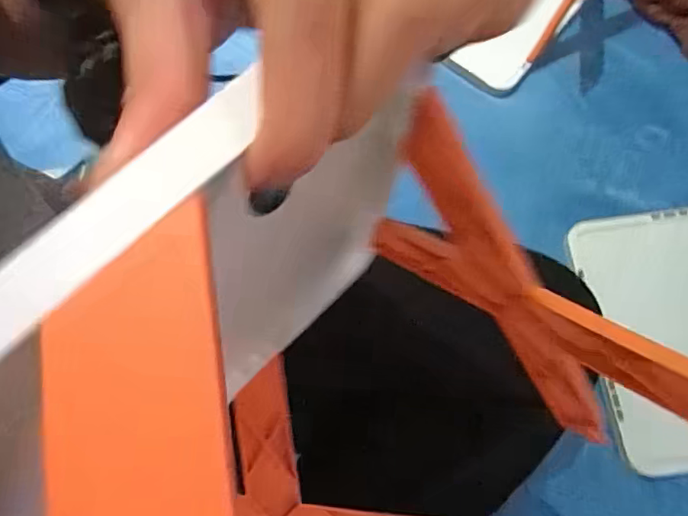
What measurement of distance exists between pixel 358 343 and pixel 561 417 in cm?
15.1

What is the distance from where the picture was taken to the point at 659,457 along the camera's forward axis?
1.421ft

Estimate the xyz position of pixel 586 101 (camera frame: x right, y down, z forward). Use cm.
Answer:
(25.1, -15.9, 55.6)

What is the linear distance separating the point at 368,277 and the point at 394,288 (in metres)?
0.020

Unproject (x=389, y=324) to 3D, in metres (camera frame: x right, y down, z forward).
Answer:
(0.032, 0.048, 0.373)

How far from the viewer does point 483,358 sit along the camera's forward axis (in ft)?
1.183

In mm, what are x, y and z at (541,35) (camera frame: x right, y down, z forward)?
(199, -223, 551)

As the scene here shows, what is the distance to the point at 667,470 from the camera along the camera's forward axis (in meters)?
0.429

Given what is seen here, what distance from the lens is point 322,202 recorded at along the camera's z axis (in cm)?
29.1

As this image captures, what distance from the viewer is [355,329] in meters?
0.374

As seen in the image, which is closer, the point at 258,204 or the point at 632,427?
the point at 258,204

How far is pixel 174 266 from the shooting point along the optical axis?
9.8cm

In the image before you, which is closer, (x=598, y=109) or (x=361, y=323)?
(x=361, y=323)

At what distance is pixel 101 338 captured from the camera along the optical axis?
0.092 meters

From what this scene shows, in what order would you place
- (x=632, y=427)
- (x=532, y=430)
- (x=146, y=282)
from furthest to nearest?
(x=632, y=427), (x=532, y=430), (x=146, y=282)

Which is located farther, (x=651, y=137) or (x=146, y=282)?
(x=651, y=137)

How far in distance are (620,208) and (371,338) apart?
320mm

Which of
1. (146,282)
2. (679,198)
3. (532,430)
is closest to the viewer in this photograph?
(146,282)

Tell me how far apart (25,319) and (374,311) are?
29.4 centimetres

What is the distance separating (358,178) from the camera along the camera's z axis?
0.928 feet

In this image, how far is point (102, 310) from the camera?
0.094 m

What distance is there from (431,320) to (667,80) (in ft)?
1.316

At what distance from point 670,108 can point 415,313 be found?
0.387m
